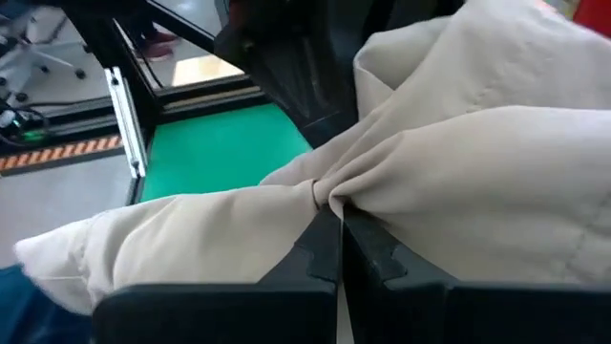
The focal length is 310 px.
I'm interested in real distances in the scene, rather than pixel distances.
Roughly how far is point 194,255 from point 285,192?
0.043 m

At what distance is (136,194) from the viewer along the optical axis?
41.9 centimetres

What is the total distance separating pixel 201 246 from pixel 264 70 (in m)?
0.072

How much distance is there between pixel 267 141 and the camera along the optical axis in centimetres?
46.0

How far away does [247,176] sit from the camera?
42.1 cm

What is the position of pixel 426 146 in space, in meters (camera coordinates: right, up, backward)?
(0.037, 0.008, -0.094)

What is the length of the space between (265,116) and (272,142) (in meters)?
0.065

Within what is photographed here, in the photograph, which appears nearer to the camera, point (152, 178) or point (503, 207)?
point (503, 207)

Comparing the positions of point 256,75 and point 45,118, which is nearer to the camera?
point 256,75

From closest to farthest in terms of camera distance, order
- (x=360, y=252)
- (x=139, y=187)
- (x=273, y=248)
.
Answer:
(x=360, y=252) < (x=273, y=248) < (x=139, y=187)

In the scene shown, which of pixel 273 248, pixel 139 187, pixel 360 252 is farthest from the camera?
pixel 139 187

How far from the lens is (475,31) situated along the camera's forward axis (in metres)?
0.106

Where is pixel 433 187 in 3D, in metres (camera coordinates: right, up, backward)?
(0.038, -0.004, -0.090)

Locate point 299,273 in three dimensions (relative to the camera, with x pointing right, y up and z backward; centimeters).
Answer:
(-0.1, -2.0, -6.1)

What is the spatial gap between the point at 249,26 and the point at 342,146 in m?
0.054

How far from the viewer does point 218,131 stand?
48.9cm

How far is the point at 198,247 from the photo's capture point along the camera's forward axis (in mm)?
117

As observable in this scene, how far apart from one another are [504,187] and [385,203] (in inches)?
1.31

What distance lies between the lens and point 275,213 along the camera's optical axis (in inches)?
4.37

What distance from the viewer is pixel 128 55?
443 millimetres

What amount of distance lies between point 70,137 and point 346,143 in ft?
1.847

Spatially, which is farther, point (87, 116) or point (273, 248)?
point (87, 116)

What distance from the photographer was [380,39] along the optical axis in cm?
11.3
